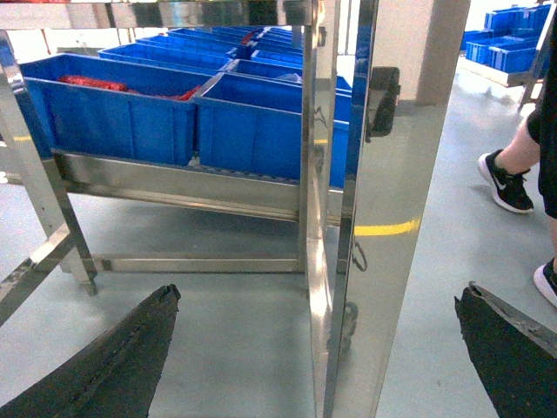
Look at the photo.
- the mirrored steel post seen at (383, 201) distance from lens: 18.2 cm
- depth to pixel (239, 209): 89.8 cm
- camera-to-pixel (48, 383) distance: 6.7 cm
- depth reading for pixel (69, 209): 80.3 cm
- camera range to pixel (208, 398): 67.5 cm
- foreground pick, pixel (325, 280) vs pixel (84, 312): pixel (325, 280)
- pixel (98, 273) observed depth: 97.5 cm
